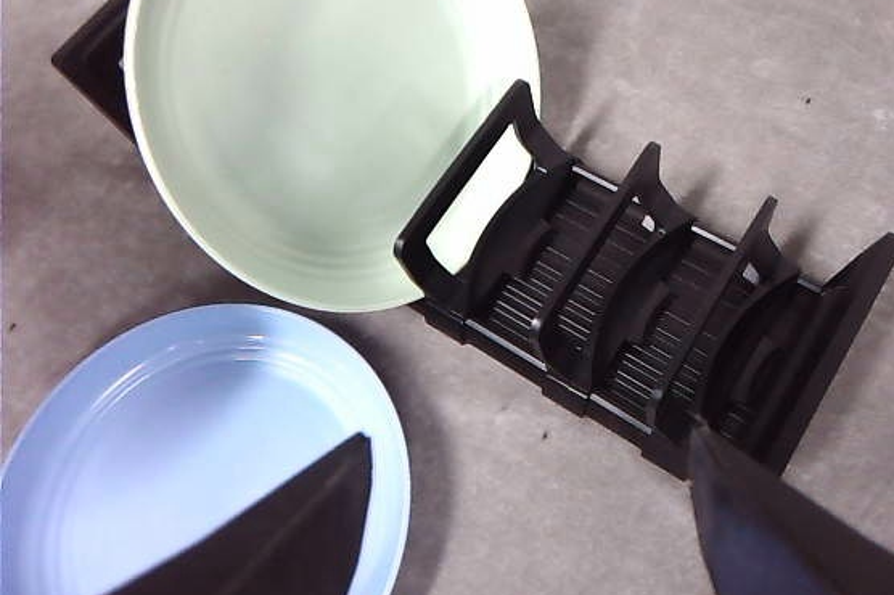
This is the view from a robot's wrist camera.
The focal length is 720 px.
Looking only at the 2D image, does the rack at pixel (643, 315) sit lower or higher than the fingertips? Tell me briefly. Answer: In the 2D image, the rack at pixel (643, 315) appears higher than the fingertips.
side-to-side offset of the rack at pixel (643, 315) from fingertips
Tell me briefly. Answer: 5.7 cm to the right, more or less.
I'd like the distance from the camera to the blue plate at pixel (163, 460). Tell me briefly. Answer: About 36.0 cm from the camera.
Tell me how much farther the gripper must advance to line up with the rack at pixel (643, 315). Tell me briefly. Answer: 22.0 cm in the pointing direction.
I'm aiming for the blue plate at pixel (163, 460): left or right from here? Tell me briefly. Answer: Left, judging by the image.
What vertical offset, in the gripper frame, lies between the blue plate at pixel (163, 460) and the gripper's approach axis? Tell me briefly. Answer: Target offset 14.1 cm down.
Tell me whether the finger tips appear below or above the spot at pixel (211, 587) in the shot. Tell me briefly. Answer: The finger tips appear above the spot at pixel (211, 587) in the shot.
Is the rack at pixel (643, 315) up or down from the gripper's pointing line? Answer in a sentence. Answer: You'd move down.
